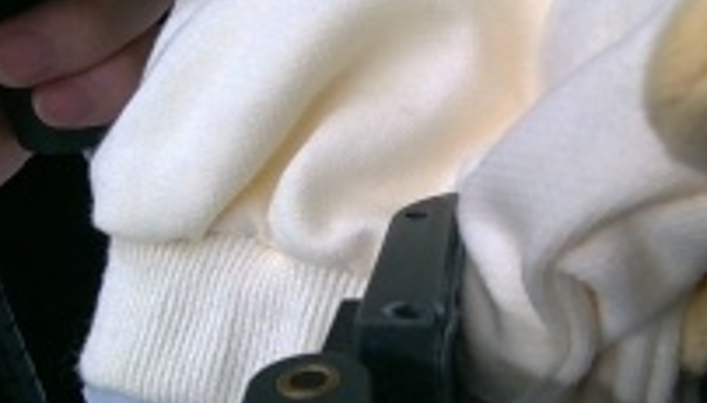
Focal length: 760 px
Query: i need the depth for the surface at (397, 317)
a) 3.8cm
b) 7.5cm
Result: b
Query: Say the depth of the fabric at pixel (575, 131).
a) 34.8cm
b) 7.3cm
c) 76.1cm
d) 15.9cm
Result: b
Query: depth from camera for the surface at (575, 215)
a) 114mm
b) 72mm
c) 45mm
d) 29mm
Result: b
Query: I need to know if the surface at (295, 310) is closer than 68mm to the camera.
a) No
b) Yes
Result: a
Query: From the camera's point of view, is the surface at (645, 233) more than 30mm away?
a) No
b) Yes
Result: b
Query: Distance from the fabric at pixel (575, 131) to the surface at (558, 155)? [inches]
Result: 0.1in.
